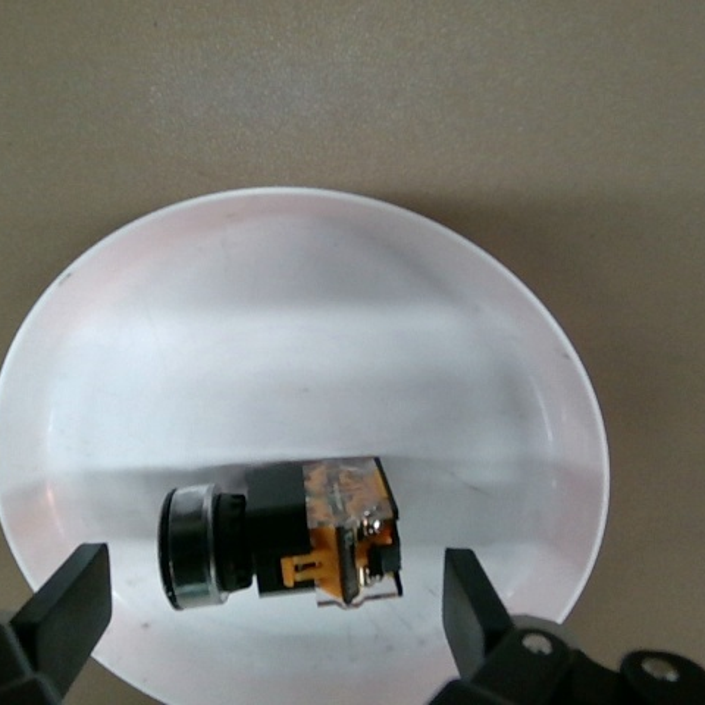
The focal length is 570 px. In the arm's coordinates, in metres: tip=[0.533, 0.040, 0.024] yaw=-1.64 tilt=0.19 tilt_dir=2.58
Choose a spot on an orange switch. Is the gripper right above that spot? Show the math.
Orange switch: pixel (282, 548)
Where the gripper would land: (282, 561)
Error right in the picture ≈ 0.001 m
Error up in the picture ≈ 0.009 m
Picture right, in the arm's axes = (cos(yaw), sin(yaw)) = (cos(-1.64), sin(-1.64)) = (-0.069, -0.998)
Picture up, in the arm's axes = (-sin(yaw), cos(yaw)) = (0.998, -0.069)
Move = error right × picture right + error up × picture up = 0.001 × (-0.069, -0.998) + 0.009 × (0.998, -0.069) = (0.009, -0.002) m
Target = tip + move = (0.533, 0.040) + (0.009, -0.002) = (0.542, 0.038) m
Length of the move = √(0.009² + (-0.002)²) = 0.009 m
Lined up (within 0.02 m)? 0.009 < 0.02, so yes
